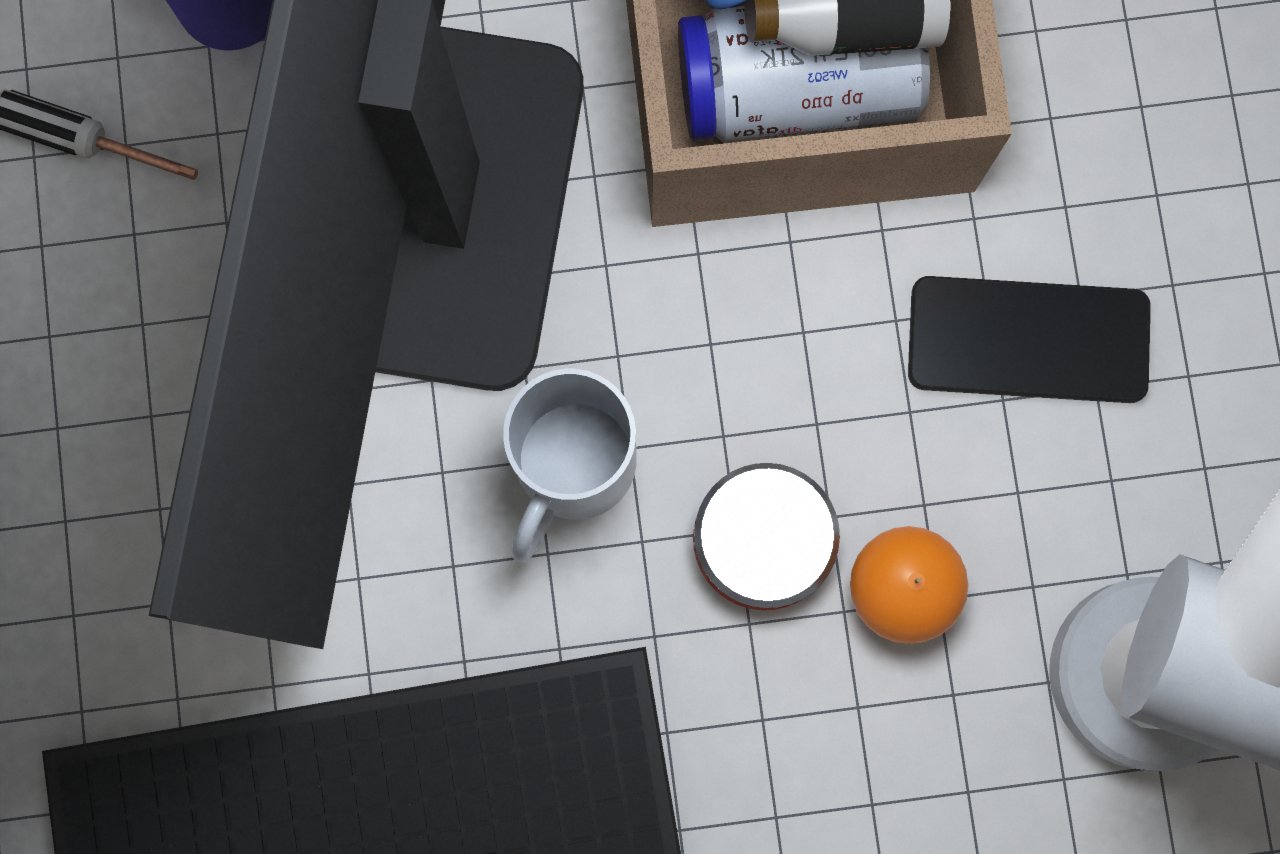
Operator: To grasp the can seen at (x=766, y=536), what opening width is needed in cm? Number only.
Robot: 8.5
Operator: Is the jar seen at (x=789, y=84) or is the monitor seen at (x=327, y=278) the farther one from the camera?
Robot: jar
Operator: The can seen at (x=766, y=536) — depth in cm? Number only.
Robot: 110.9
